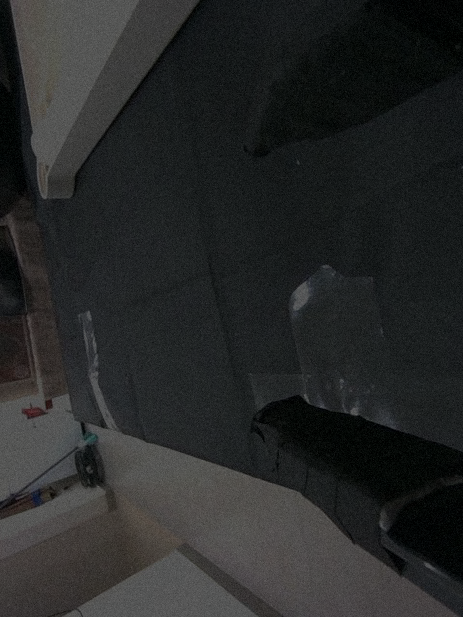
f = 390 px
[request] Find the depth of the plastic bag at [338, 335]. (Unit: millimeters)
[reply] approx. 201 mm
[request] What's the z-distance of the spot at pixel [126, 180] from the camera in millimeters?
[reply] approx. 384 mm
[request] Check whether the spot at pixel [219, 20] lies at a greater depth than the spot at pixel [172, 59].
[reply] no
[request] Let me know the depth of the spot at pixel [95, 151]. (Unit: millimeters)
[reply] approx. 439 mm
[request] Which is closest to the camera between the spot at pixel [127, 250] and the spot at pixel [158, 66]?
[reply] the spot at pixel [158, 66]
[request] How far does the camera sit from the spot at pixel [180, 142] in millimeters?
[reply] approx. 296 mm
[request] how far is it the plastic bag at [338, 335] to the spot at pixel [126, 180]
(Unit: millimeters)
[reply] approx. 276 mm
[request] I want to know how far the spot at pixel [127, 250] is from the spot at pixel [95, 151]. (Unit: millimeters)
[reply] approx. 128 mm
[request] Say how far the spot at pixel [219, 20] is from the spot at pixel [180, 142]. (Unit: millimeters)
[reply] approx. 81 mm
